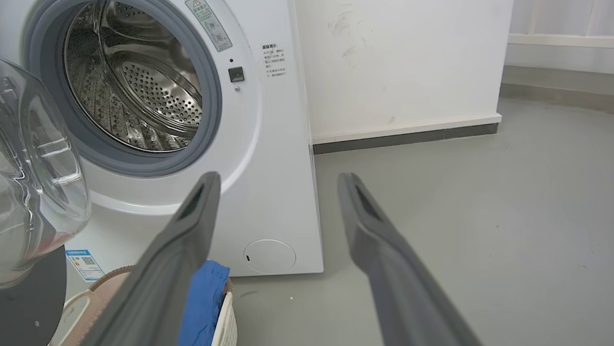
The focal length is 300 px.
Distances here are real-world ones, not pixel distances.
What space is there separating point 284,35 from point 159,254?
0.400 metres

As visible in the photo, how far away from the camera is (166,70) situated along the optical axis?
2.639 feet

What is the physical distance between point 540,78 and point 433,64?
710 millimetres

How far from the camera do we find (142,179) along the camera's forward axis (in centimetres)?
56.2

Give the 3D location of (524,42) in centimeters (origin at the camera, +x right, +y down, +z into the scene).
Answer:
(98.5, -59.6, 142.5)

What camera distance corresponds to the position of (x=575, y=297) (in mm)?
615

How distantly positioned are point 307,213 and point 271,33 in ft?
1.085

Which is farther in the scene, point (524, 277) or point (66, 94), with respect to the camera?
point (524, 277)

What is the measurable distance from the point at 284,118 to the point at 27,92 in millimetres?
347

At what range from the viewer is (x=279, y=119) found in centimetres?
47.9

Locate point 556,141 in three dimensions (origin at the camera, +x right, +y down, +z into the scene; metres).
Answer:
(0.835, -0.107, 1.073)

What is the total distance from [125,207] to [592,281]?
3.137 feet

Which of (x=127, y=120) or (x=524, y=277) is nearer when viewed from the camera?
(x=524, y=277)

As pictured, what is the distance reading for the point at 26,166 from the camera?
1.008ft

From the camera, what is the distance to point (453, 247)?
29.53 inches

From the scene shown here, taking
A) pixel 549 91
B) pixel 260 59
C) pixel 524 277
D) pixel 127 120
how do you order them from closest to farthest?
1. pixel 260 59
2. pixel 524 277
3. pixel 127 120
4. pixel 549 91

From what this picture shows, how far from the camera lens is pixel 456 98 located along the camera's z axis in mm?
1091

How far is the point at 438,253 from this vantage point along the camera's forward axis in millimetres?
742

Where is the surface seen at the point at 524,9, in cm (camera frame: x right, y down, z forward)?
(95.3, -71.7, 136.5)

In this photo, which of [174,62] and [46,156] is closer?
[46,156]

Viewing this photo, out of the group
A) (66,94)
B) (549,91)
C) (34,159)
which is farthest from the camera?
(549,91)

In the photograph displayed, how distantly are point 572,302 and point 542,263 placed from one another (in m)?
0.096

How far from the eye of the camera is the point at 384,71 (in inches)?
40.76
